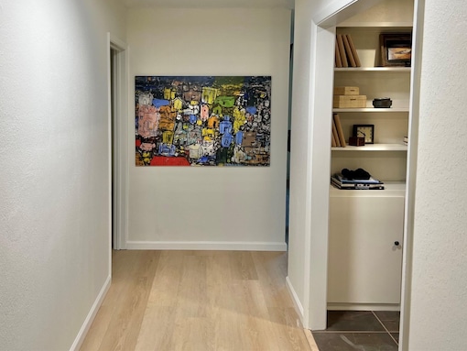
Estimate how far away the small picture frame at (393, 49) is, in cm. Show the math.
Opposite edges: (395, 32), (395, 66)
Real size ≈ 25.2 cm
Size in the image = 66 - 32 = 34 px
Focal length ≈ 420 px
Distance = focal length * real size / size in the image = 420 * 25.2 / 34 = 311.3 cm
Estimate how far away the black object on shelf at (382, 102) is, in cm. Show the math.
Opposite edges: (372, 103), (392, 103)
Real size ≈ 14.9 cm
Size in the image = 392 - 372 = 20 px
Distance = focal length * real size / size in the image = 420 * 14.9 / 20 = 312.9 cm
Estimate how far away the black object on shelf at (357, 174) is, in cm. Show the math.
Opposite edges: (341, 174), (370, 174)
Real size ≈ 21.9 cm
Size in the image = 370 - 341 = 29 px
Distance = focal length * real size / size in the image = 420 * 21.9 / 29 = 317.2 cm
